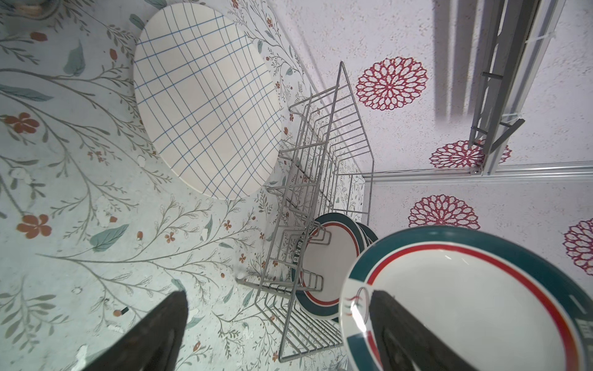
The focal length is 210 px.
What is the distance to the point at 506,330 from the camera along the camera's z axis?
18.7cm

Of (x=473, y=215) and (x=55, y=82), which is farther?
(x=473, y=215)

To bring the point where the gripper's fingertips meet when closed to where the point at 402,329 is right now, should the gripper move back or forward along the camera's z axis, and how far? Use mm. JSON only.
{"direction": "back", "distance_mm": 33}

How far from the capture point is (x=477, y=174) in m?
0.75

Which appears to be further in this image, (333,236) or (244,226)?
(333,236)

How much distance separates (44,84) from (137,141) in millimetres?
76

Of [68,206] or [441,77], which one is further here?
[441,77]

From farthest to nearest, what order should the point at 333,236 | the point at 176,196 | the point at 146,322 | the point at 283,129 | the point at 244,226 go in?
the point at 283,129, the point at 333,236, the point at 244,226, the point at 176,196, the point at 146,322

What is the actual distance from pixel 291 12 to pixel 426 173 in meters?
0.76

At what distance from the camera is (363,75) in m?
0.56

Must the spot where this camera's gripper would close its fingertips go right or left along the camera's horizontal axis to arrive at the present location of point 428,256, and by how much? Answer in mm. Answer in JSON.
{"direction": "right", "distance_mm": 150}

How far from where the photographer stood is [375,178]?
0.96 metres

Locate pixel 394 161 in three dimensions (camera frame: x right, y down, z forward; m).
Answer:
(0.479, -0.090, 0.856)

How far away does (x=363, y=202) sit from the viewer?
96.9cm

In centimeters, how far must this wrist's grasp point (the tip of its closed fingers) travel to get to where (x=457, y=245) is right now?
19.7

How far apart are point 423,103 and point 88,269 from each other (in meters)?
0.76

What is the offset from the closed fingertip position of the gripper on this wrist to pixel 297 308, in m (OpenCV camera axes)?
(0.044, 0.215, 0.380)

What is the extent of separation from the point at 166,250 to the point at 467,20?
0.64m

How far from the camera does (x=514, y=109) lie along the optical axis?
0.49 m

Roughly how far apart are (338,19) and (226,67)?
30.0 centimetres

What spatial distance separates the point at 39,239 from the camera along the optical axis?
0.548ft

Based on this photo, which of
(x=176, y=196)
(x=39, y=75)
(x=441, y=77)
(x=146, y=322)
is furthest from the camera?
(x=441, y=77)

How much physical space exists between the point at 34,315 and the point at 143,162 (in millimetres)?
143

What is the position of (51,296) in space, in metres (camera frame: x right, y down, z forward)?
(-0.188, 0.087, 0.171)

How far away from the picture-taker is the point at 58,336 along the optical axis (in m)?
0.17

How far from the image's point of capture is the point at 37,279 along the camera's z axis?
6.50 inches

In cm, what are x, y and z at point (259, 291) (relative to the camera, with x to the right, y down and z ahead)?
(-3.5, 17.8, 36.8)
